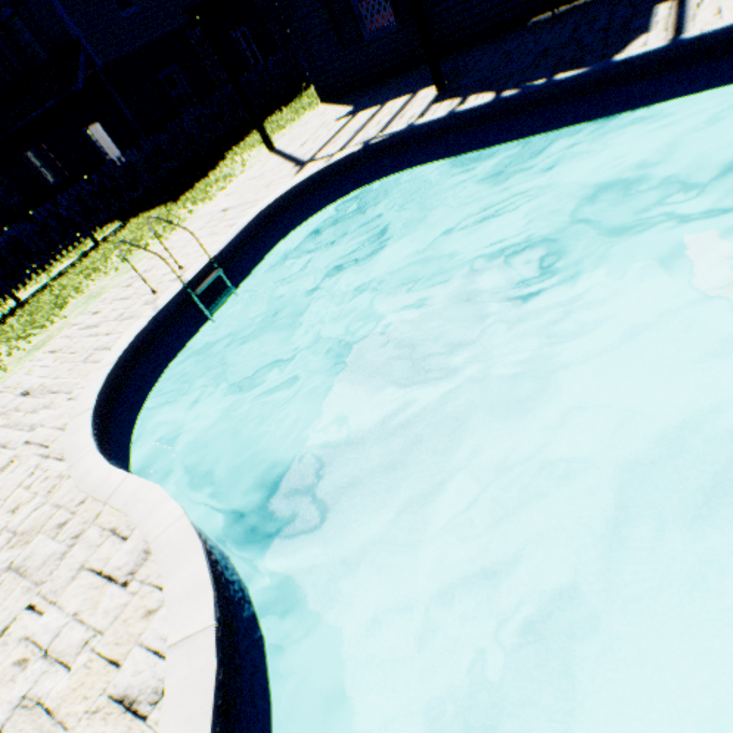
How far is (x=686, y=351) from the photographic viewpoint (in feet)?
18.9

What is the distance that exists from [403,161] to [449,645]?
788 centimetres

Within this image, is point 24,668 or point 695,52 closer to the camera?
point 24,668

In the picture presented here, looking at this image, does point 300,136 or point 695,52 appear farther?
point 300,136

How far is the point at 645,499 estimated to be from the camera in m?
4.71

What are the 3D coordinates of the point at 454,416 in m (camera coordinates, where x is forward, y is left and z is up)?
(6.57, -1.24, -0.70)

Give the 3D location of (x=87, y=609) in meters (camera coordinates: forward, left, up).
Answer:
(3.31, 1.95, -1.71)

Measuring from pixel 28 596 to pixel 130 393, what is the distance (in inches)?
124

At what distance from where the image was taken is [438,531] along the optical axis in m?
5.41

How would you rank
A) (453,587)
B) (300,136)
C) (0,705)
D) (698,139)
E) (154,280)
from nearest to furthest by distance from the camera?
(0,705) → (453,587) → (698,139) → (154,280) → (300,136)

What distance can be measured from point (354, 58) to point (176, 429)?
11.2 meters

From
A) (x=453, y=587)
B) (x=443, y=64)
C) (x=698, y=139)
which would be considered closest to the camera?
(x=453, y=587)

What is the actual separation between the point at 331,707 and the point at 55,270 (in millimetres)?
13444

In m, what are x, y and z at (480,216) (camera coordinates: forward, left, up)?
(9.09, -2.19, 2.89)

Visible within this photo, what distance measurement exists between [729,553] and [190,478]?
253 inches

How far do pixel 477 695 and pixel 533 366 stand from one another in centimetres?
409

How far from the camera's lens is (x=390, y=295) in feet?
31.6

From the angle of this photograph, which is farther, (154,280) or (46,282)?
(46,282)

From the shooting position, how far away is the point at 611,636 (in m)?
4.01

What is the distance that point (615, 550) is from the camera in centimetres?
448

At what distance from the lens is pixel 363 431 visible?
23.4ft

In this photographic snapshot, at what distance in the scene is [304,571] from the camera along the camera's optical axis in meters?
5.78

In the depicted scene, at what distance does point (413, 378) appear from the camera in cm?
751
